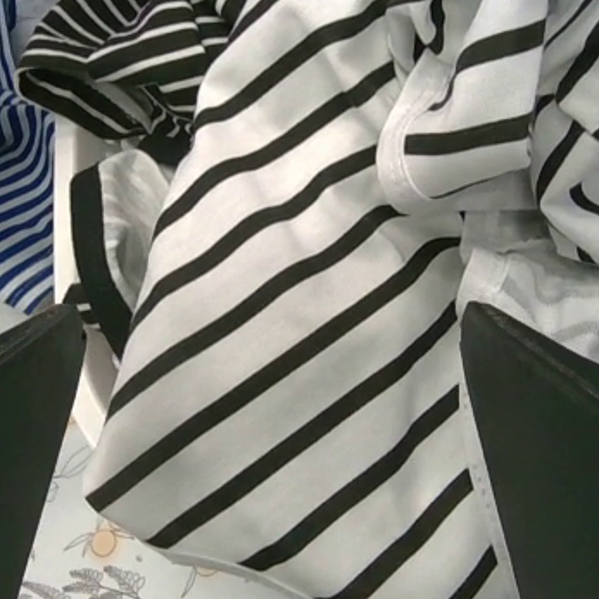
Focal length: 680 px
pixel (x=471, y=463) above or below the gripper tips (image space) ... below
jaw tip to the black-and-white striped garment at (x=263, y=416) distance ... 4 cm
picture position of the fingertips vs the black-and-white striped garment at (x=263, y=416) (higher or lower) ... higher
